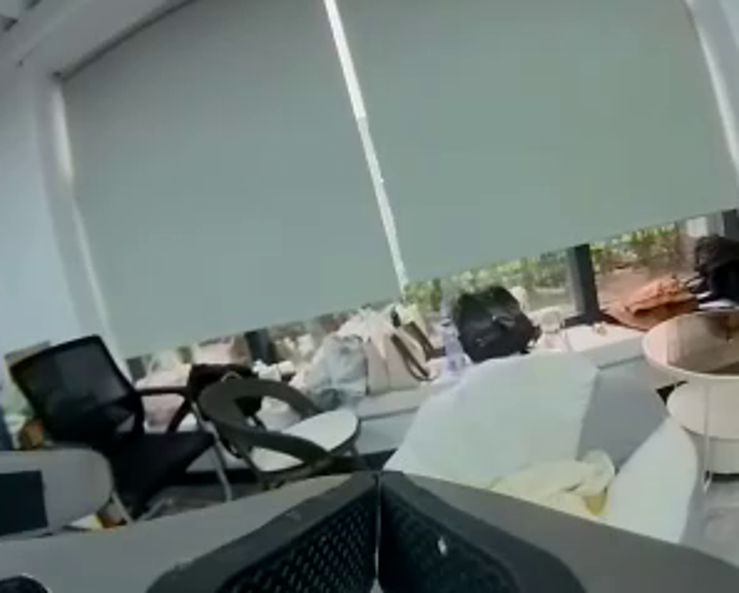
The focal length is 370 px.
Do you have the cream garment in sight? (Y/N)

Y

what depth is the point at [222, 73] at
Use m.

1.62

